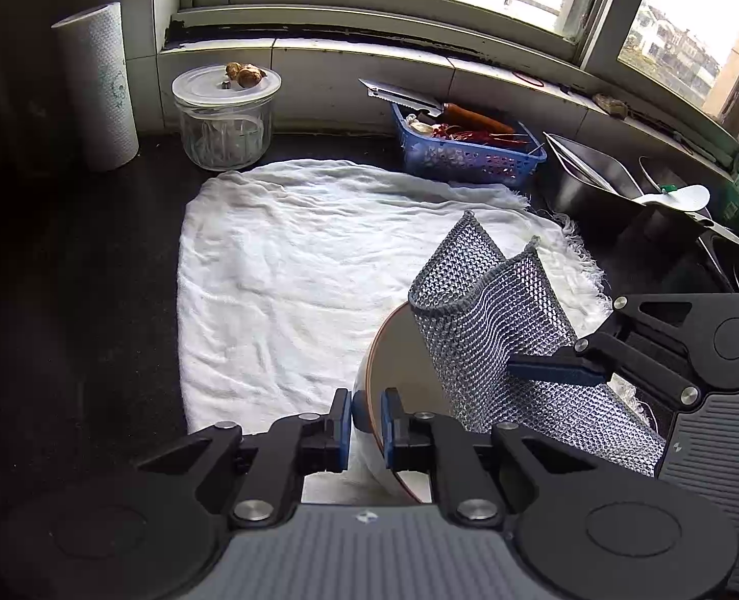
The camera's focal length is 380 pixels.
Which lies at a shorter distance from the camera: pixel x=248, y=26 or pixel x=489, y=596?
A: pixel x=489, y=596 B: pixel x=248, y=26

A

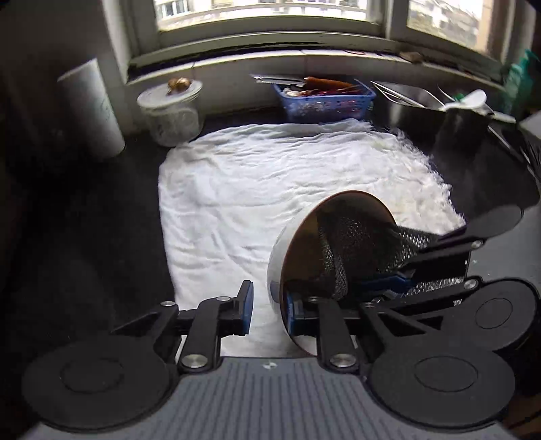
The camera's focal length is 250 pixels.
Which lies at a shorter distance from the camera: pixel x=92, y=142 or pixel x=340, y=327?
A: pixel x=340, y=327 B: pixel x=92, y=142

A

